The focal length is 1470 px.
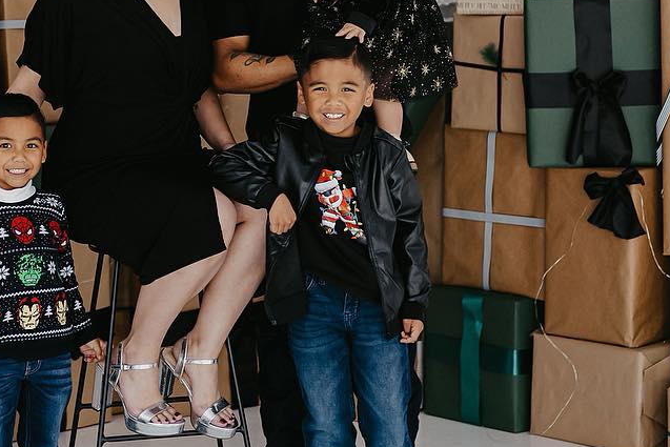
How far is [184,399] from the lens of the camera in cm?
415

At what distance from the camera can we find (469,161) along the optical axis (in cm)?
416

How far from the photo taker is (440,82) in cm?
323

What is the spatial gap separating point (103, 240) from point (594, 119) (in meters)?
1.46

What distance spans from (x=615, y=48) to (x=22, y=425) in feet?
5.91

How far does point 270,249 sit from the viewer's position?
2.99 meters

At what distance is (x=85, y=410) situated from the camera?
399 centimetres

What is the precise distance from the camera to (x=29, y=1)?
3.92 metres

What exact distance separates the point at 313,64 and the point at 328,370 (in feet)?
2.10

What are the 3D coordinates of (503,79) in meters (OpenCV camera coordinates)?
(0.46, -0.40, 4.03)

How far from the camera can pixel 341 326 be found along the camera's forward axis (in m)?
3.03

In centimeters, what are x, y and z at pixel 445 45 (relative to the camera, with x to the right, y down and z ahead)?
(25, -40, 328)

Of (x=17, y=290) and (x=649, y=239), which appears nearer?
(x=17, y=290)

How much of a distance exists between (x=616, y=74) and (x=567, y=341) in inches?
28.3

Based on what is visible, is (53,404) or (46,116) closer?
(53,404)

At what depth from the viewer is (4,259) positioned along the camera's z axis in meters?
2.84

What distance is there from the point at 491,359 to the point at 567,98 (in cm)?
75

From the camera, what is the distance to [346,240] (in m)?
2.96

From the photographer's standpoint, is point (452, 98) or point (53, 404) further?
point (452, 98)

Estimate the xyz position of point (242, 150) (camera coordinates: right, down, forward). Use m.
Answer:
(-0.19, -0.15, 2.98)

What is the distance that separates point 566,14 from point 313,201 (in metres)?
1.21
